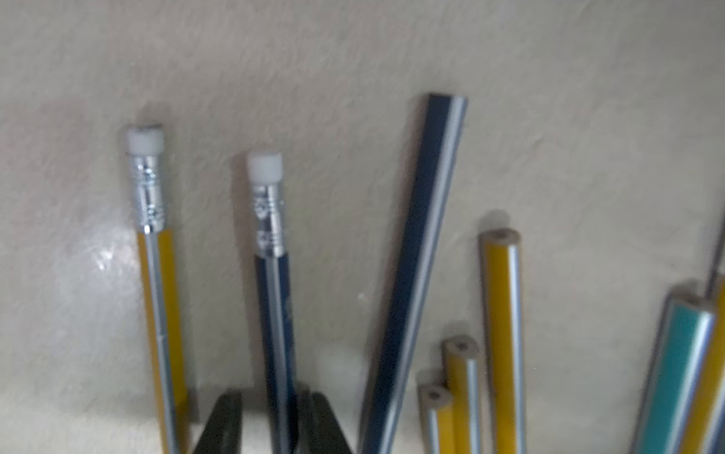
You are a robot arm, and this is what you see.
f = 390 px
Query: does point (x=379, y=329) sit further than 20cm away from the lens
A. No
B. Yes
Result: A
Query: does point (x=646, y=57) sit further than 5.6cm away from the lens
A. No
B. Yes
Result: B
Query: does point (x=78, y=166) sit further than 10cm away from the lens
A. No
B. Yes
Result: A
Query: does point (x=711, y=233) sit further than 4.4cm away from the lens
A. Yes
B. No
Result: A
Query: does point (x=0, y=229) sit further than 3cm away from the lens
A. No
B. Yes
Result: B
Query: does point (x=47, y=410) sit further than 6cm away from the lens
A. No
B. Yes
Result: B
